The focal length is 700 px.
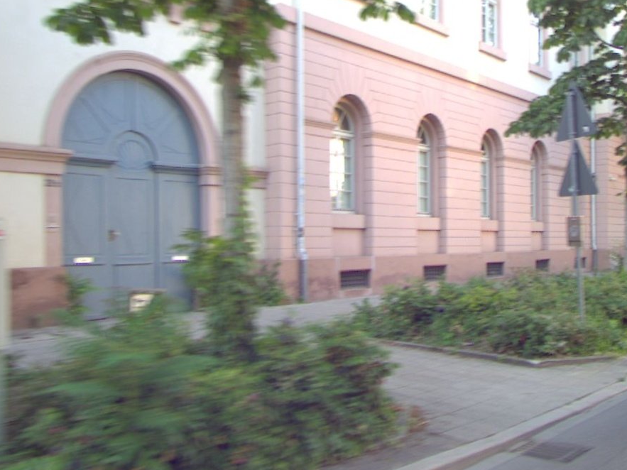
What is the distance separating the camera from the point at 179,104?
40.7 feet

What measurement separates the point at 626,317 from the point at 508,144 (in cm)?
1022

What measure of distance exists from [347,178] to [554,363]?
797 centimetres

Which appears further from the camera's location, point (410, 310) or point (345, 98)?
point (345, 98)

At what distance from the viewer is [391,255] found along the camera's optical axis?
15739 mm

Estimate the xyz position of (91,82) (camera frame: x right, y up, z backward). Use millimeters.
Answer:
(-3473, 2304, -11243)

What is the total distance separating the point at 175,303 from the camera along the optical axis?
13.4 feet

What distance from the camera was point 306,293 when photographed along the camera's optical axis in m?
13.5

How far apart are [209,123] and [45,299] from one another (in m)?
4.16

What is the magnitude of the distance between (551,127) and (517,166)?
951 centimetres

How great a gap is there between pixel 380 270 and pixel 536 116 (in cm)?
516

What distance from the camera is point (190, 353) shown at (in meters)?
5.89

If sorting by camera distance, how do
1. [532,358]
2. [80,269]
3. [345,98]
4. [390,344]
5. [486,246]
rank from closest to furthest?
[532,358] < [390,344] < [80,269] < [345,98] < [486,246]

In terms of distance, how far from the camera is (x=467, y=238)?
18.3 meters

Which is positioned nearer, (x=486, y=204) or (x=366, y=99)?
(x=366, y=99)

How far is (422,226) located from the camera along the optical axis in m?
17.2

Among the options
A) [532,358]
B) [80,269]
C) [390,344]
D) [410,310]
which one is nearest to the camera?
[532,358]

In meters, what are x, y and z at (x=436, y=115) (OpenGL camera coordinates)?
(3.07, 2.86, -17.44)

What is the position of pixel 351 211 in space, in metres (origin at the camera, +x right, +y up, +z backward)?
(0.85, 0.50, -15.43)

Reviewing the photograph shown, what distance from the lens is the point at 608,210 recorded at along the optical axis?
24544 millimetres

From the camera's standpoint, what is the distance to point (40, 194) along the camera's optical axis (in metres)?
10.4

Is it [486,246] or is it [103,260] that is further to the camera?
[486,246]

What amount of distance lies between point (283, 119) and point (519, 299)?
5719 mm
